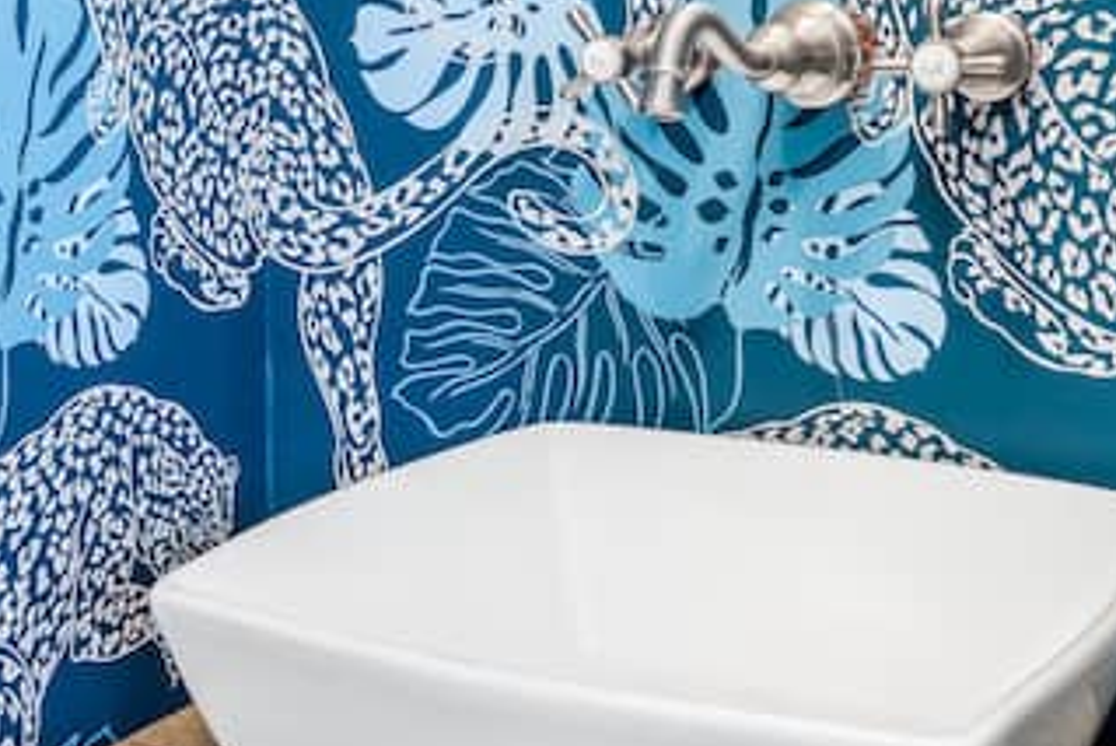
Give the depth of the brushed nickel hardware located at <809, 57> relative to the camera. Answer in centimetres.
135.0 centimetres
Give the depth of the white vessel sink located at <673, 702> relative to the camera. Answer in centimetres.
106.6 centimetres
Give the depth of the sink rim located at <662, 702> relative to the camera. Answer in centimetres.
106.7 centimetres
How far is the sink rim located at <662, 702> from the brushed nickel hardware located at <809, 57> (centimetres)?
37.8 centimetres
